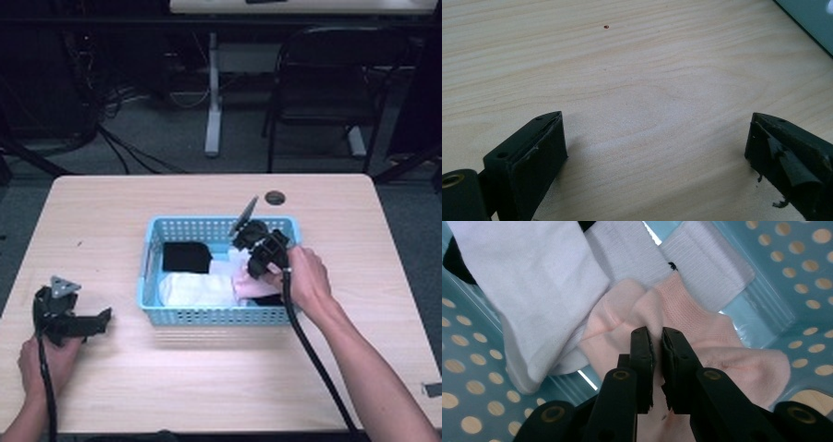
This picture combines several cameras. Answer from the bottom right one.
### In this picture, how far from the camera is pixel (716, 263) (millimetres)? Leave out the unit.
155

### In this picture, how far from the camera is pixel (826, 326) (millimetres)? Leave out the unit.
142

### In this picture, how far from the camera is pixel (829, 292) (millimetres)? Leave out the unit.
132

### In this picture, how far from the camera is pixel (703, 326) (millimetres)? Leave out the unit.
129

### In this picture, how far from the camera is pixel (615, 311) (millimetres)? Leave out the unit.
119

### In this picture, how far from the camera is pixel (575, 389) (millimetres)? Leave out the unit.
159

